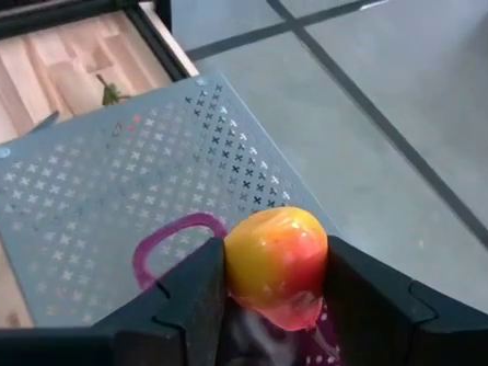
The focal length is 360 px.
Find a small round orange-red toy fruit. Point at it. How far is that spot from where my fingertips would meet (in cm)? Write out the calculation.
Where the fingertips would meet: at (281, 256), depth ≈ 10.9 cm
Small round orange-red toy fruit: at (275, 263), depth ≈ 8.9 cm
Ahead = object depth - fingertip depth = 8.9 - 10.9 = -2.0 cm
Right of the fingertips ≈ -0.4 cm
Down from the fingertips ≈ -0.2 cm
Distance = √(ahead² + right² + down²) = √((-2.0)² + (-0.4)² + (-0.2)²) = 2.0 cm
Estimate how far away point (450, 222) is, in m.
1.490
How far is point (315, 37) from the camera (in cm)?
187.8
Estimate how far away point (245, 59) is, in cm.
171.1
